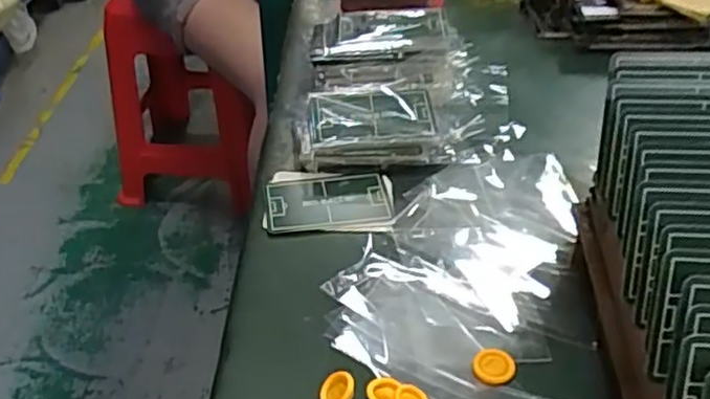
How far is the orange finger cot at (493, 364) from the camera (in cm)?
35.7
